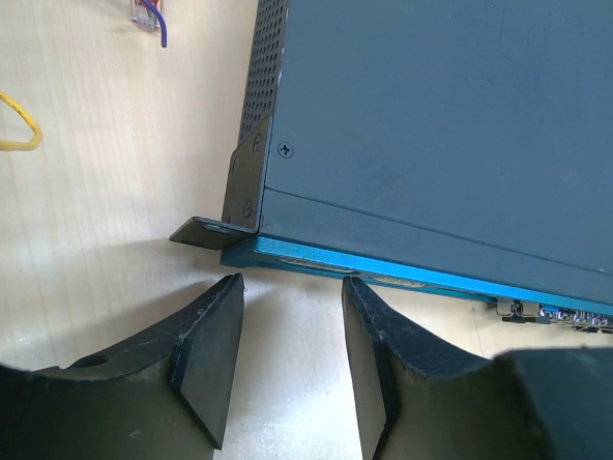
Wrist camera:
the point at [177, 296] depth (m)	0.152
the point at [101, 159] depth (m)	0.148
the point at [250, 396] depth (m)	0.158
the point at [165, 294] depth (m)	0.150
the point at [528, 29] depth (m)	0.210
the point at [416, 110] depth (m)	0.164
